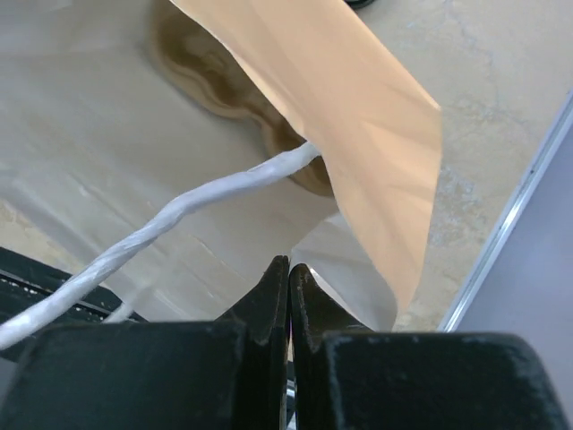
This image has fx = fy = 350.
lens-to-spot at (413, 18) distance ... 41.4 cm
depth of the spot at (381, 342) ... 3.3 cm
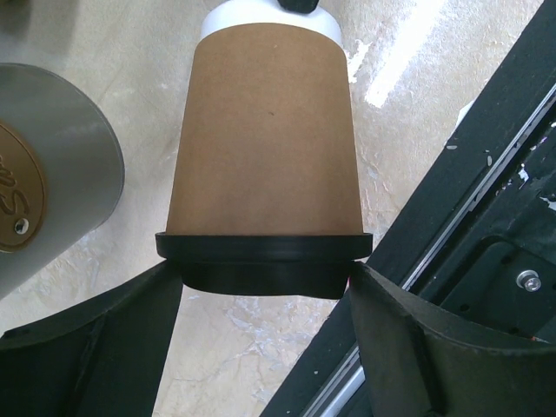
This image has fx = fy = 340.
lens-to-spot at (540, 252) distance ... 20.9 cm
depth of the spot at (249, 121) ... 11.4 cm
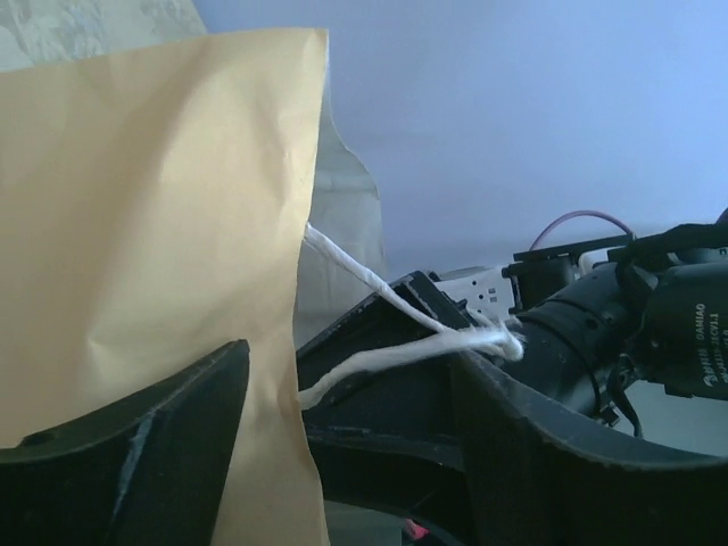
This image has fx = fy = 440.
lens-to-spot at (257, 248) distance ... 13.6 cm
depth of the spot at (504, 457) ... 8.5 cm
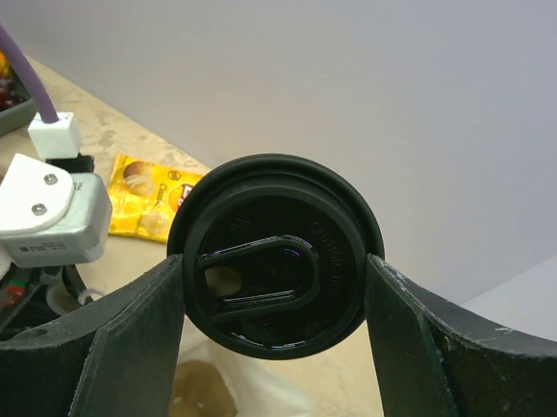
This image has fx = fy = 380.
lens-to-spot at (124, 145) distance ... 75.2 cm
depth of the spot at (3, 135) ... 67.2 cm
